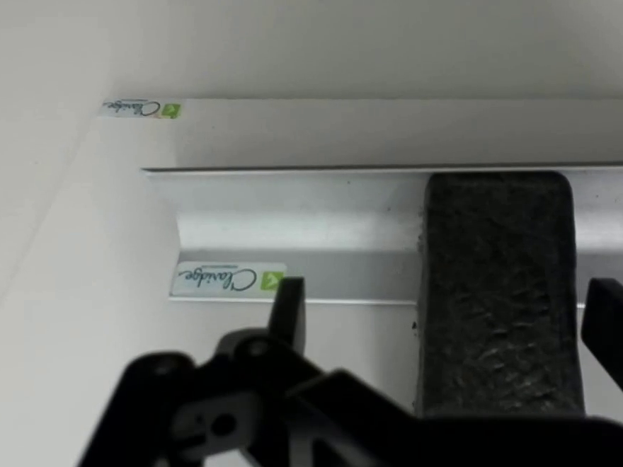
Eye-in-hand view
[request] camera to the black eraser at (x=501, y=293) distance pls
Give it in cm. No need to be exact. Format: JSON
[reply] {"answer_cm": 16}
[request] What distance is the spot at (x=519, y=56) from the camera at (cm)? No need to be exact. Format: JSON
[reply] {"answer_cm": 31}
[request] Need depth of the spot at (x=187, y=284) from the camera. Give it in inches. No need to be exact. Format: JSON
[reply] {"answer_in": 9}
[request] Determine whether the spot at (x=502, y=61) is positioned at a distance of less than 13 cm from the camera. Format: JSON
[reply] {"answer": false}
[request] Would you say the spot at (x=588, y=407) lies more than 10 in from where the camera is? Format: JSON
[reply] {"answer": false}
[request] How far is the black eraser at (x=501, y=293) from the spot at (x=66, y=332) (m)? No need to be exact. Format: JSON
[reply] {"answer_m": 0.19}
